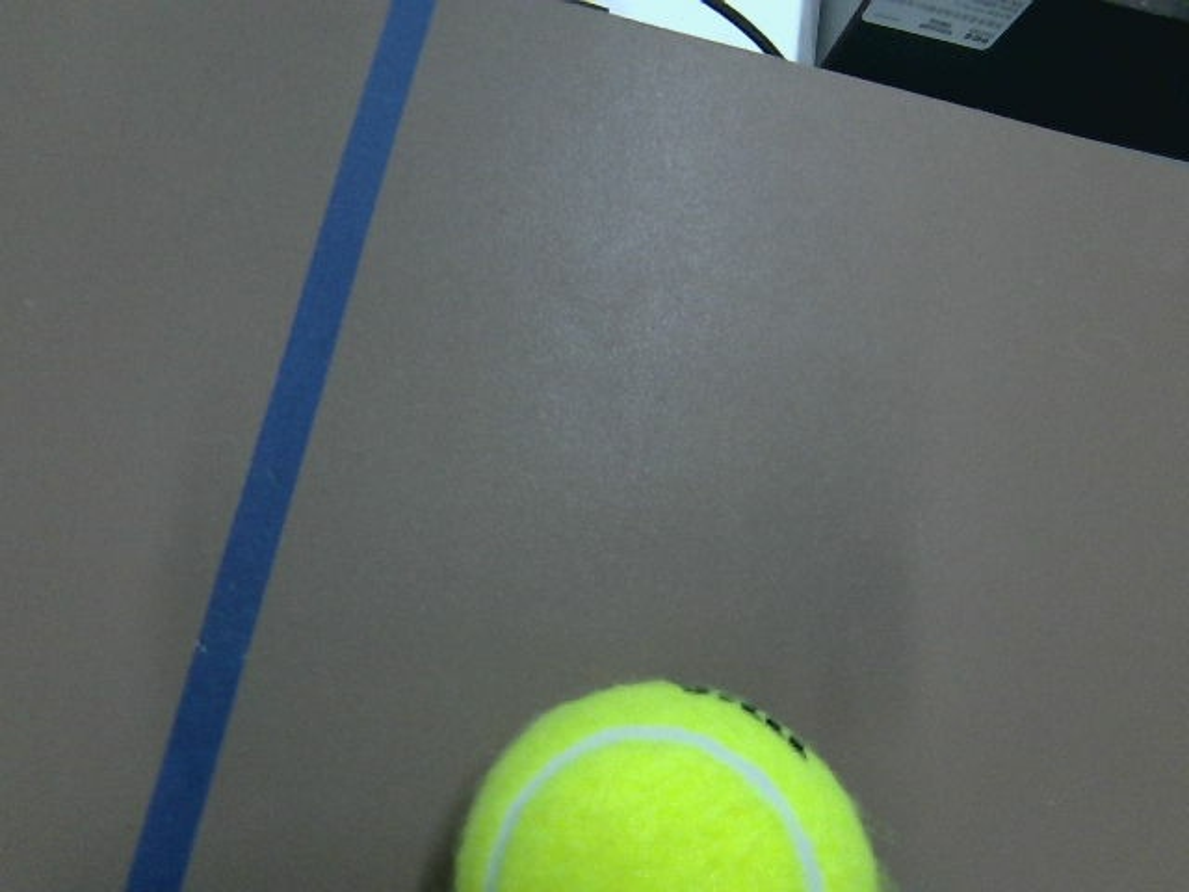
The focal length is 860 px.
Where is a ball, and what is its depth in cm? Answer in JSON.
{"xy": [651, 785], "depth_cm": 12.3}
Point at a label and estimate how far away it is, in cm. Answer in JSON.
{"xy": [979, 32], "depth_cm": 30.6}
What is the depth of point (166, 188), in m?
0.187
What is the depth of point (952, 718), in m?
0.188
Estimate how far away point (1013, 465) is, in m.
0.205
